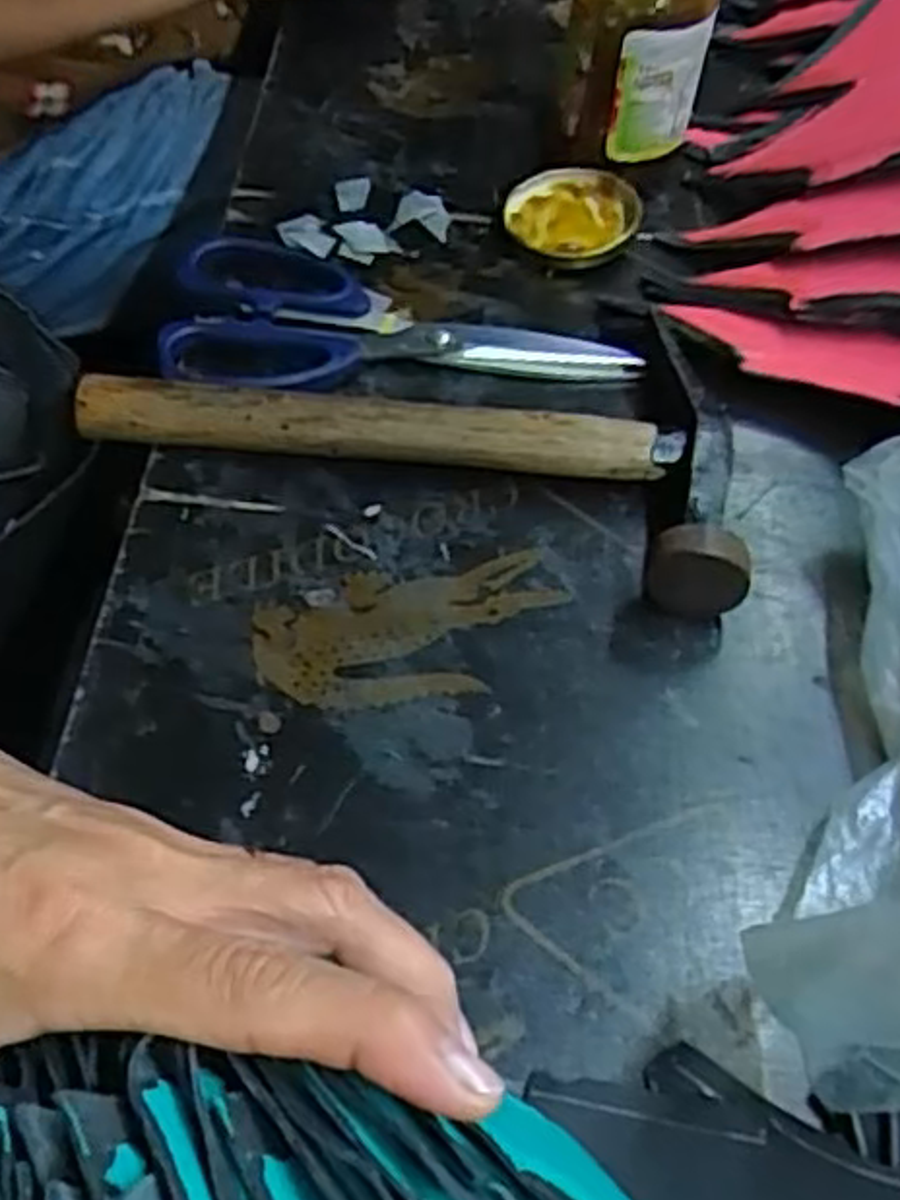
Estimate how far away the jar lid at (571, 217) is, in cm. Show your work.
Endpoints: (500, 217), (642, 217)
Physical span ≈ 6.2 cm
Span in the image = 642 - 500 = 142 px
Focal length ≈ 1140 px
Distance from the camera = focal length * physical span / span in the image = 1140 * 6.2 / 142 = 49.8 cm
